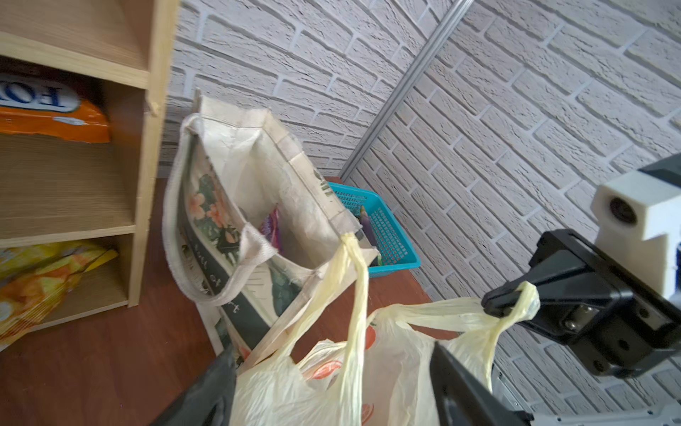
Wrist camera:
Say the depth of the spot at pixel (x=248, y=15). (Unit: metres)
0.413 m

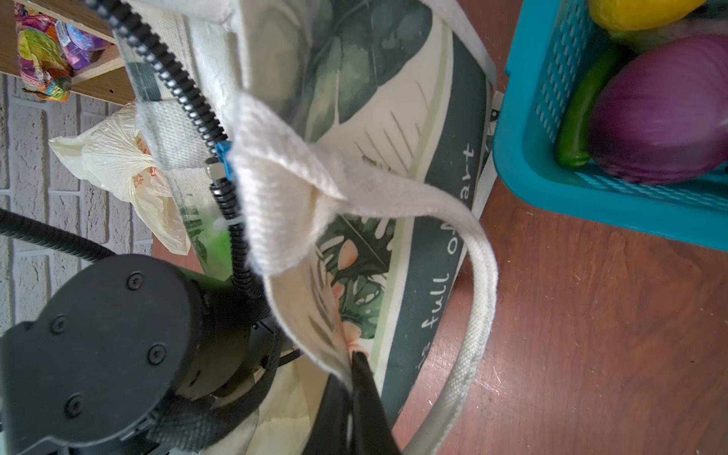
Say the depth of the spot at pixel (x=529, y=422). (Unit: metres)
0.228 m

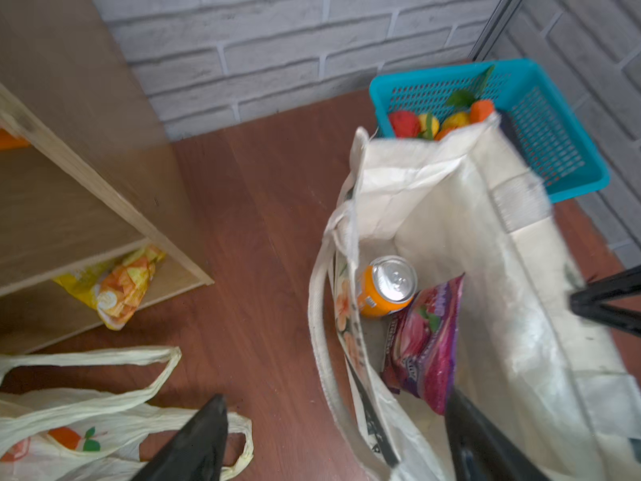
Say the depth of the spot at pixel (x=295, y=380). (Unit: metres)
0.370 m

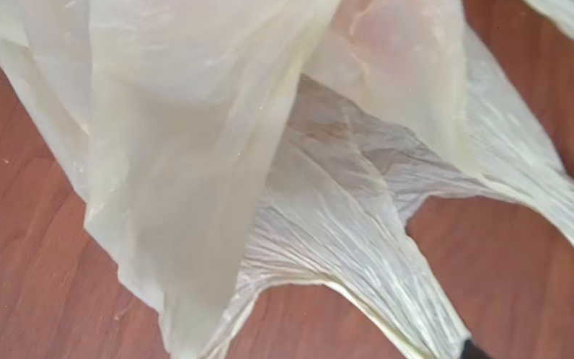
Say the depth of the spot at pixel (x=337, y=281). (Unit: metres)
0.217 m

